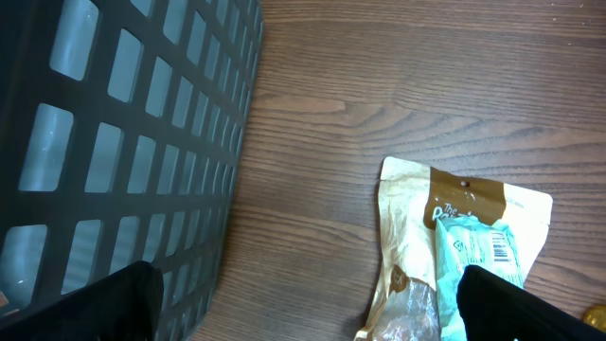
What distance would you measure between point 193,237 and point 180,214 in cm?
3.4

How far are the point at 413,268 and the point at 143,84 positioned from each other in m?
0.233

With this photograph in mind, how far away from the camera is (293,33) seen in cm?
33.3

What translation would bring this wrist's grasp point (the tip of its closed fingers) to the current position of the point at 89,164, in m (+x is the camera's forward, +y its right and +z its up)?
(0.012, -0.074, 0.036)

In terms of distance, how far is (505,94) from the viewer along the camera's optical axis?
29.5 cm

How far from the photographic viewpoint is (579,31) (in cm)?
29.0

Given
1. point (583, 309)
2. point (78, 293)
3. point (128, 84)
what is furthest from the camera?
point (583, 309)

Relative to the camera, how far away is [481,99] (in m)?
0.298

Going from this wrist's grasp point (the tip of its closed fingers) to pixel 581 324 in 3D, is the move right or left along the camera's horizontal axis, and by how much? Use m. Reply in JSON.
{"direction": "right", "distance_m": 0.057}

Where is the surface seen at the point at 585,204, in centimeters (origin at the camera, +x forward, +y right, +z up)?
(27.6, 25.5, -3.0)

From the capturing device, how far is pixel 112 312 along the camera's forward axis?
0.247ft

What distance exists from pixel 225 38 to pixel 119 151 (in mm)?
118

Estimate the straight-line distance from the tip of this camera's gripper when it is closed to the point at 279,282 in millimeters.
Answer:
230

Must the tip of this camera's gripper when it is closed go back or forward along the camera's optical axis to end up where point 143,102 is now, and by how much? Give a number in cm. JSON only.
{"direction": "forward", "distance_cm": 3.4}

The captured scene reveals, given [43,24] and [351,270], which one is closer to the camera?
[43,24]

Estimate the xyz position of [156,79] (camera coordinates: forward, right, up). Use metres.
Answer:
(0.136, -0.066, 0.041)

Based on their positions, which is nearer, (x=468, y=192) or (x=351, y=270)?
(x=468, y=192)

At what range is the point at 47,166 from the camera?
92 mm

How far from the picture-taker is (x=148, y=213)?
14.8cm

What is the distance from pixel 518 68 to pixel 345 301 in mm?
282

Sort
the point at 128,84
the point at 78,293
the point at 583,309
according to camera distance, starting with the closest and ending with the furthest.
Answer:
the point at 78,293, the point at 128,84, the point at 583,309

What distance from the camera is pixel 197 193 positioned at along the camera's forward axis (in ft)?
0.670

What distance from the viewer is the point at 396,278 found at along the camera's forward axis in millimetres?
260

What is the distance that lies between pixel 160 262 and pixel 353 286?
0.193 m

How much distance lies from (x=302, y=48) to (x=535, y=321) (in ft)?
1.036

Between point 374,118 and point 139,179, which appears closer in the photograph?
point 139,179

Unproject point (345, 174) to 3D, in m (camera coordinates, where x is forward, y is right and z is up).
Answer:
(0.310, 0.041, -0.003)
